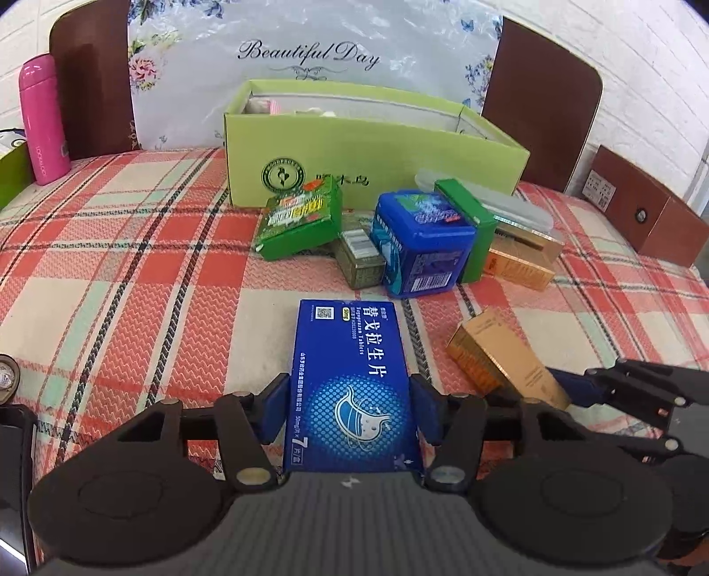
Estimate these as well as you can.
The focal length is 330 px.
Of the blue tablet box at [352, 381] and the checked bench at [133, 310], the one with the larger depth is the checked bench.
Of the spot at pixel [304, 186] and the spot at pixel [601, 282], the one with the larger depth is the spot at pixel [601, 282].
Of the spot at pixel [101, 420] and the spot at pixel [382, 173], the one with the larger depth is the spot at pixel [382, 173].
